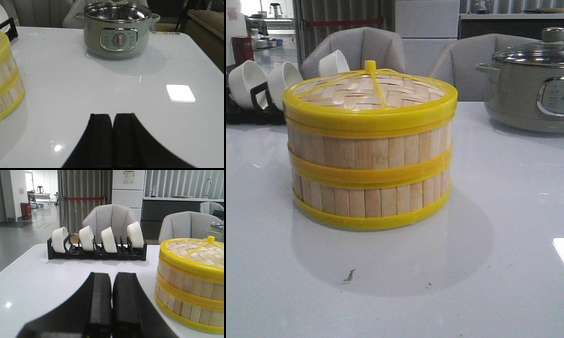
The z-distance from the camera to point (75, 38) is 76.4 cm.
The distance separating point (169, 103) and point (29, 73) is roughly 42.0 cm.
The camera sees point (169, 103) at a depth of 44.5 cm.
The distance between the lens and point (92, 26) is 55.8 cm.
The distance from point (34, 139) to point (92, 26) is 37.2 cm.
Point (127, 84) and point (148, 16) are 24.6 cm apart.
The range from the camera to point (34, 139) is 35.1 cm.
